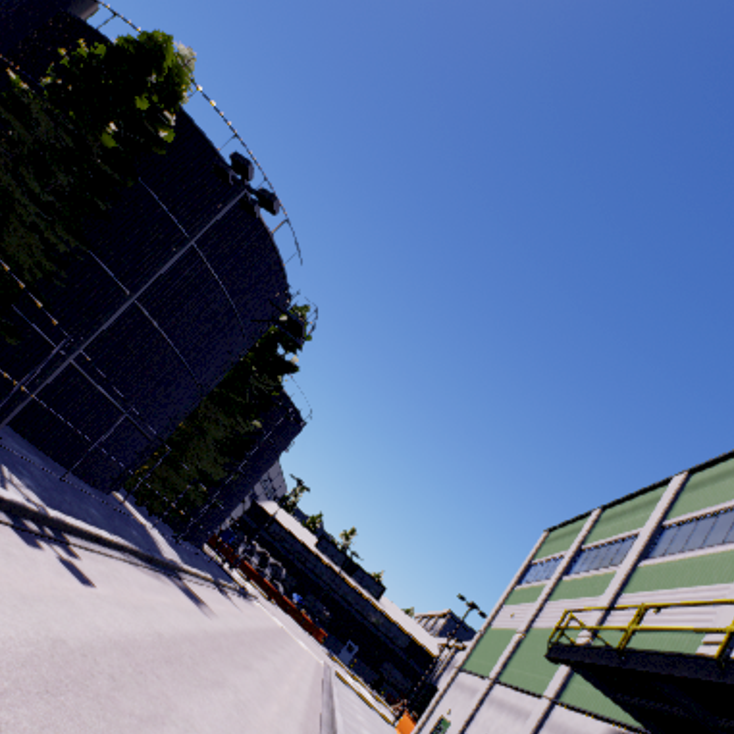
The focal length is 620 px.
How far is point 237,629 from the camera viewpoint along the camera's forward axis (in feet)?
73.9

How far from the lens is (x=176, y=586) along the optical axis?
19312mm

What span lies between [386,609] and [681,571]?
6528 cm

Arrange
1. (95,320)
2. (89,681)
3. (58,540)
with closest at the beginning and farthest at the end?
(89,681), (58,540), (95,320)

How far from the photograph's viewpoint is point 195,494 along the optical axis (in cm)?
3642

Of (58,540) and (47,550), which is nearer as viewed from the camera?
(47,550)

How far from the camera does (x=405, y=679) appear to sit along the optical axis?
75.7 metres

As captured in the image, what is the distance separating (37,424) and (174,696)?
47.7 ft

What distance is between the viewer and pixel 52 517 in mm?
11651

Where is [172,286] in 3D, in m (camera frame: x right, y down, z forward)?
(-7.49, -3.07, 22.54)

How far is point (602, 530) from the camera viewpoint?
3067 centimetres

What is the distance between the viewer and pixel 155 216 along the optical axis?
21.5m

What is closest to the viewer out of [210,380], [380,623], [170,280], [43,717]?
[43,717]

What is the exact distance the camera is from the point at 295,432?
4843cm

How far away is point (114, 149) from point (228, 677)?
15.1 meters

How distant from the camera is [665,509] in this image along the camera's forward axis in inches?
969

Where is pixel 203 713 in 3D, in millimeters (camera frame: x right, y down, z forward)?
(-2603, 5371, 9455)

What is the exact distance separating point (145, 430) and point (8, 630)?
772 inches

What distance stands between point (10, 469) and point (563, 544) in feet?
96.8

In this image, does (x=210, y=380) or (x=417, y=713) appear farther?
(x=417, y=713)

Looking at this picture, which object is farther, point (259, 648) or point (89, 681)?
point (259, 648)

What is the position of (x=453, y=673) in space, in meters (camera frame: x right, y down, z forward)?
(4.64, 17.51, 36.58)

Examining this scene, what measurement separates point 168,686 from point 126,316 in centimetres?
1522
